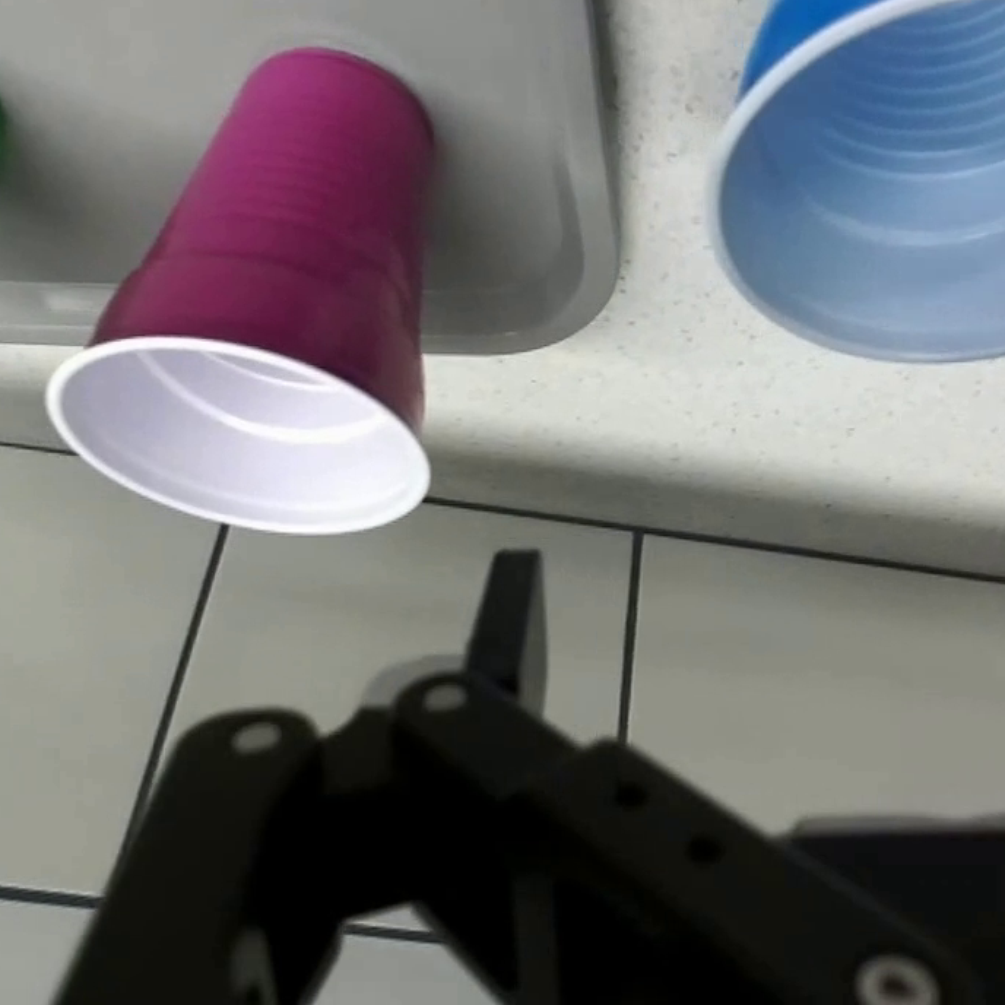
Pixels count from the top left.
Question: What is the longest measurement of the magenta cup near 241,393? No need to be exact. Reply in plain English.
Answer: Roughly 131 millimetres.

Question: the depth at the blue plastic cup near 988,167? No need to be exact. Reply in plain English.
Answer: Somewhere near 235 millimetres.

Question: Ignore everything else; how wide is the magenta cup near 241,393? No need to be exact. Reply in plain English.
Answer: Maybe 76 millimetres.

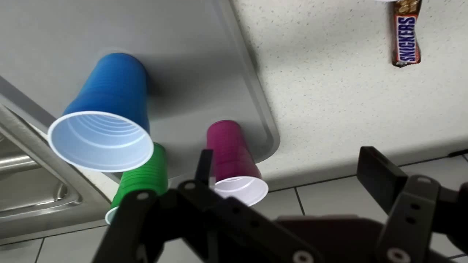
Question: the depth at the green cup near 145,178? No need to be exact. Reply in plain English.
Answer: Somewhere near 380 millimetres.

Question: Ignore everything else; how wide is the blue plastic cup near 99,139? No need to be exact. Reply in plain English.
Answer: Maybe 86 millimetres.

